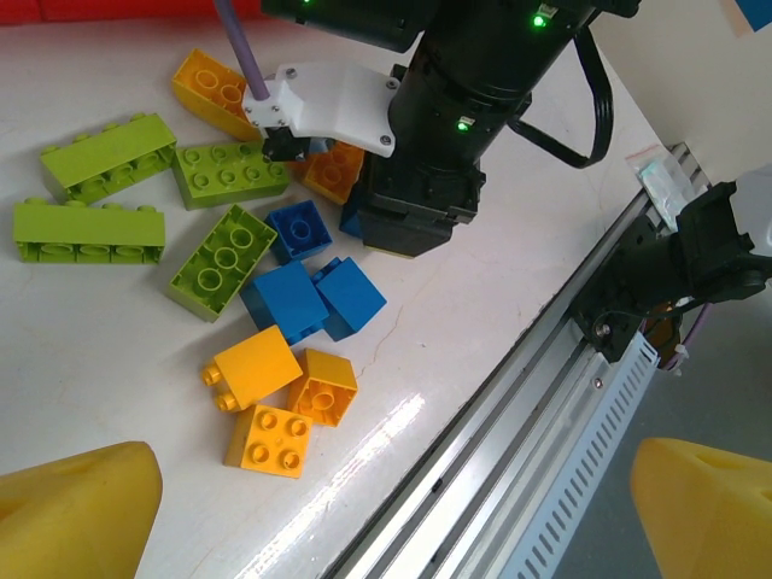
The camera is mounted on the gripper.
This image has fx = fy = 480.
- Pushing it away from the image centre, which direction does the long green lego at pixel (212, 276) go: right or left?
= left
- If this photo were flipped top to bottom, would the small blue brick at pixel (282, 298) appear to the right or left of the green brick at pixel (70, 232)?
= right
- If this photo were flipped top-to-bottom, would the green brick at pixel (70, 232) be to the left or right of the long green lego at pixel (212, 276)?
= left
